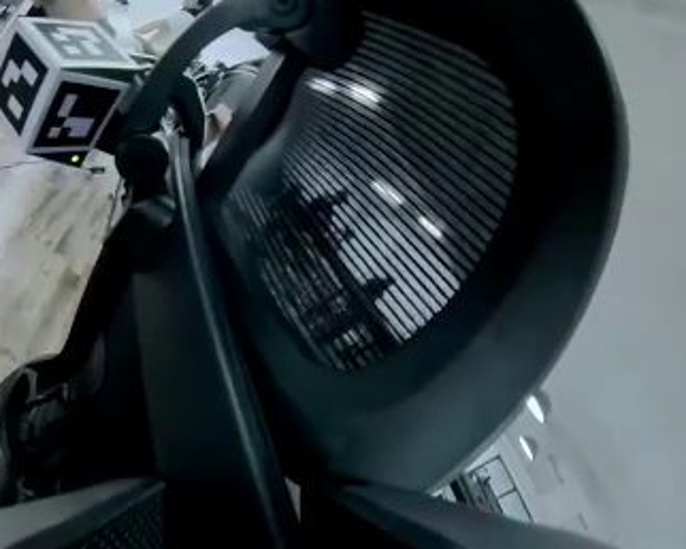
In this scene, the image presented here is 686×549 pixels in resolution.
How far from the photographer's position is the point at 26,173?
3.919 ft

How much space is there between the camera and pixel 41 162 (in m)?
1.357

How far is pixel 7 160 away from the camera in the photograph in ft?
3.577

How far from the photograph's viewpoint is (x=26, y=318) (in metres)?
0.805

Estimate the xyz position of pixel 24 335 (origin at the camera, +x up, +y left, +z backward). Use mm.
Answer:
(-192, 1114, -758)

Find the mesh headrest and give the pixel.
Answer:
[401,186]

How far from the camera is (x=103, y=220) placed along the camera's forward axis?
1653 mm

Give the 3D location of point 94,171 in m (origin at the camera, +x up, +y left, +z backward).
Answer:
(0.849, 1.760, -1.879)

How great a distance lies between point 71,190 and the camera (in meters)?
1.501

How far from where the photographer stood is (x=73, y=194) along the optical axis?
150.5cm

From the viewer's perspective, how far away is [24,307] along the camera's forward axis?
82.0 centimetres
